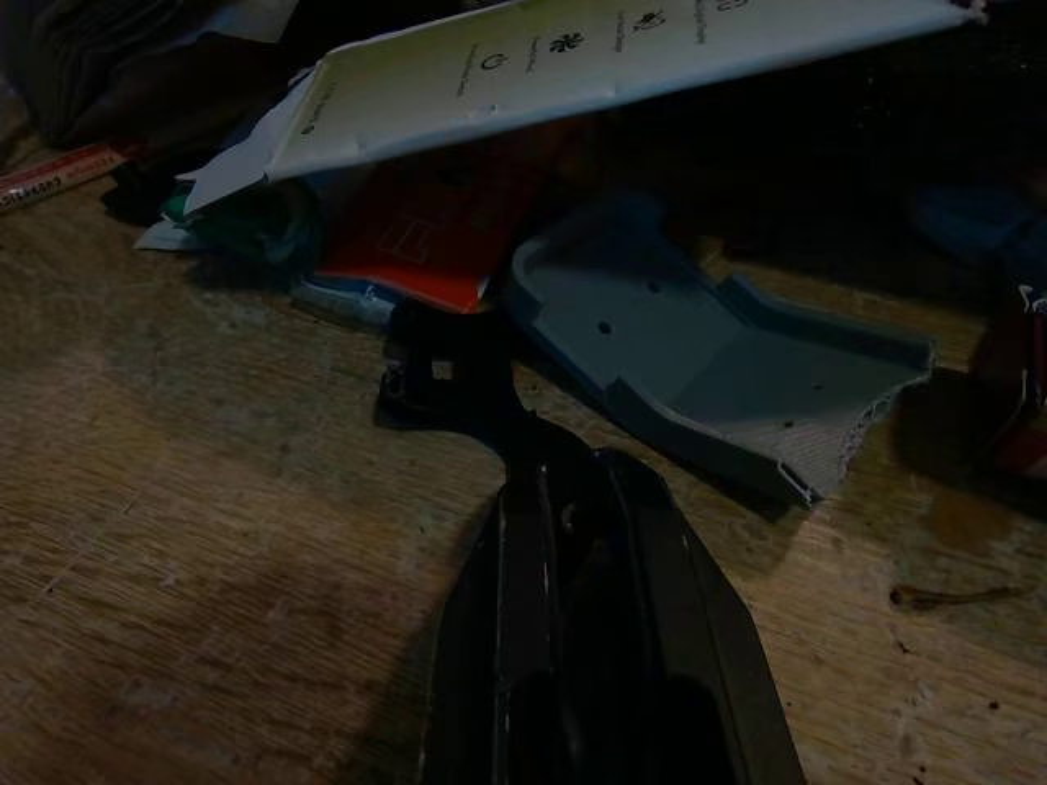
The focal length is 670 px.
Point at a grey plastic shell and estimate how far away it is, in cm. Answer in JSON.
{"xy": [722, 360], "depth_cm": 14.3}
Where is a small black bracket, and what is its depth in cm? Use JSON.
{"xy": [429, 363], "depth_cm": 14.5}
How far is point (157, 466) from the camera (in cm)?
13.2
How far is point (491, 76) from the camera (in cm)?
12.7
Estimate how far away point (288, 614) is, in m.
0.110
